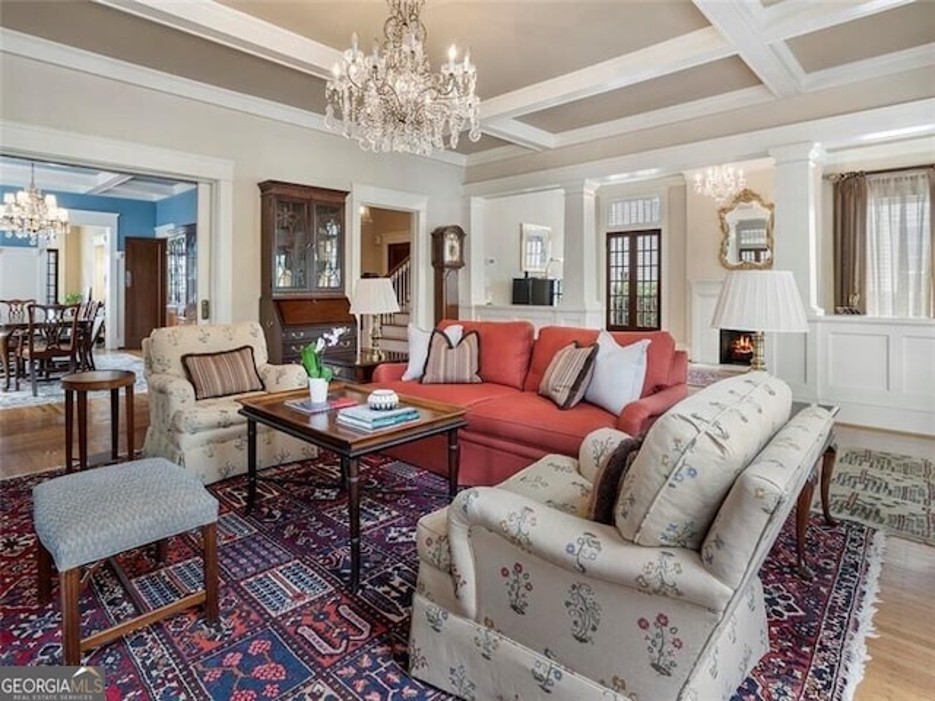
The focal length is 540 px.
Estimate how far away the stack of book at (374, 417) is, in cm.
250.8
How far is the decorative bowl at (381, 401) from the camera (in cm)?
264.8
